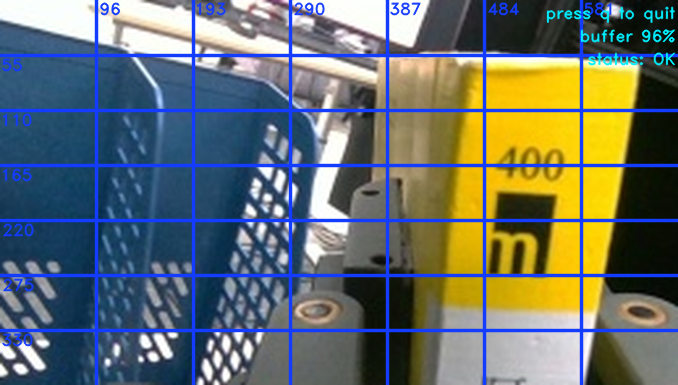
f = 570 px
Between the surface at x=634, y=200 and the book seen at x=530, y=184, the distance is one hundred fifty-two centimetres.
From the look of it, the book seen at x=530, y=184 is six centimetres from the camera.
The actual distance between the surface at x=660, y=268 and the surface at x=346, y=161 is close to one hundred twenty-nine centimetres.
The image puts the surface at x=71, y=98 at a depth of thirty-three centimetres.
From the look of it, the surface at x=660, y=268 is one hundred thirty-two centimetres from the camera.
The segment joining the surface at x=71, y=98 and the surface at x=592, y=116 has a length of thirty-two centimetres.
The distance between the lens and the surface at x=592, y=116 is six centimetres.
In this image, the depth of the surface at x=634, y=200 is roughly one hundred thirty-nine centimetres.
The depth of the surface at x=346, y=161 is two hundred thirty-one centimetres.
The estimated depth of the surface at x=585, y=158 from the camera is six centimetres.
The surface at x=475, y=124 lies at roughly six centimetres from the camera.
